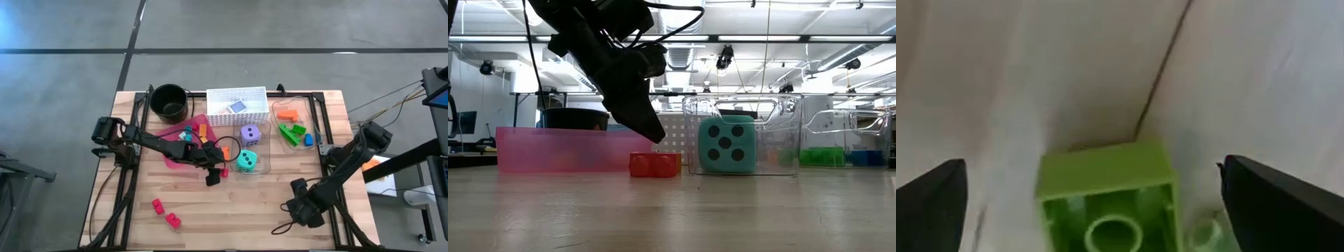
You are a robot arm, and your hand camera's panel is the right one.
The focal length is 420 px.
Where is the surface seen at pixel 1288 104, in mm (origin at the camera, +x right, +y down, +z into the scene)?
(43, -6, 115)

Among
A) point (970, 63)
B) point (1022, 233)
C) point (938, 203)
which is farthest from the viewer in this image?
point (1022, 233)

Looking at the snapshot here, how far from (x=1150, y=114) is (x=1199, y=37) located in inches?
0.91

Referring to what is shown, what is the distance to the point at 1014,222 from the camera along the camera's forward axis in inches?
4.83

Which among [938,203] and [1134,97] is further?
[1134,97]

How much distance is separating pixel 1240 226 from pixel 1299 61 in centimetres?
4.3

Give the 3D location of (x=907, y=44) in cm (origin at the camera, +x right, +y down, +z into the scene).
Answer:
(-5.3, -2.0, 9.9)

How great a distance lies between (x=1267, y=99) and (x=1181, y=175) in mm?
30

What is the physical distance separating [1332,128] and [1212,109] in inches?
1.28

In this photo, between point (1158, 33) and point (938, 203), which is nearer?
point (938, 203)

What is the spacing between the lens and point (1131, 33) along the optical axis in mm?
103

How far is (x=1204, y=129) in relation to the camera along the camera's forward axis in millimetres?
115

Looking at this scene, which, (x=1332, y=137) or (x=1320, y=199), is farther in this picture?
(x=1332, y=137)

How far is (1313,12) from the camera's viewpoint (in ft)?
0.35

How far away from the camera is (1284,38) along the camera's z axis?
0.352 feet

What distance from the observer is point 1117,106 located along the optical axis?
0.11 meters

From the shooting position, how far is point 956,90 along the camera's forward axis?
4.13 inches

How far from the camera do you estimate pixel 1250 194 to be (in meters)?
0.10

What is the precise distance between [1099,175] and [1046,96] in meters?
0.03

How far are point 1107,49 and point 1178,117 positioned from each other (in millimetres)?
26

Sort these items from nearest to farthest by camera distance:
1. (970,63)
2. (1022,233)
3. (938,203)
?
(938,203) → (970,63) → (1022,233)

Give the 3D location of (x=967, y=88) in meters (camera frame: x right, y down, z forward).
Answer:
(-0.039, -0.010, 0.105)

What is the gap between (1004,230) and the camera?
12.3 cm
